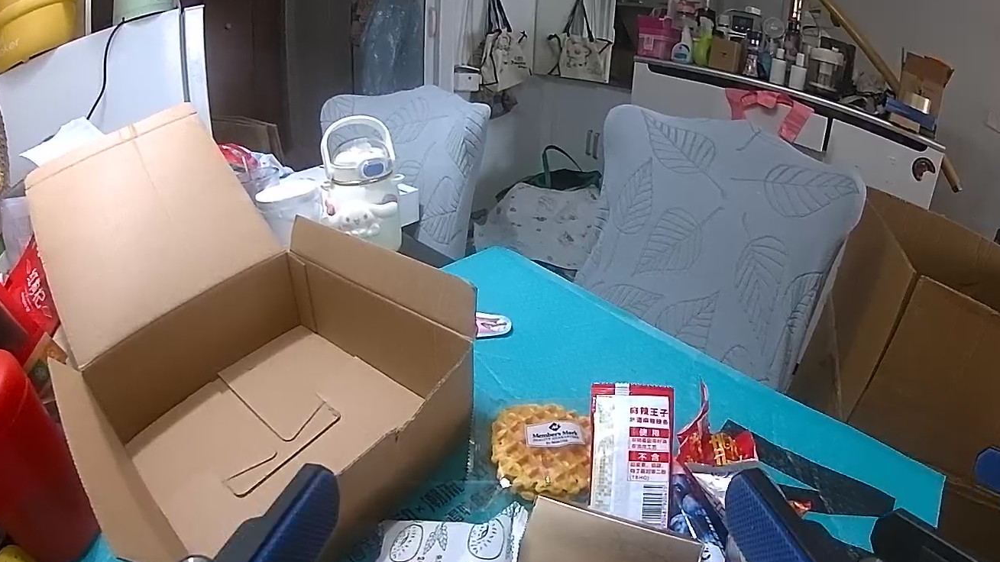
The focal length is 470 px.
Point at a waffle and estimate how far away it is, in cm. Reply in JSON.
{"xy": [535, 471], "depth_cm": 29.8}
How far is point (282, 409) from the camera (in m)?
0.351
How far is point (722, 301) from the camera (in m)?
0.663
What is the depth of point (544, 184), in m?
2.000
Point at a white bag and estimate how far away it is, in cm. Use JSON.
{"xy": [582, 54], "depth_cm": 220.9}
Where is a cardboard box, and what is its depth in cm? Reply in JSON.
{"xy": [234, 361], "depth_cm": 38.5}
